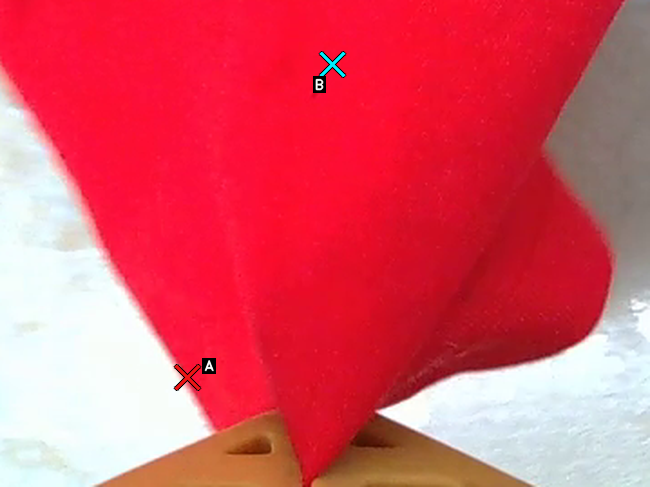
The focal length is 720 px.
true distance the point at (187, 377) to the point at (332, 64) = 3 in
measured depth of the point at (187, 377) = 7 in
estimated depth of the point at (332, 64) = 5 in
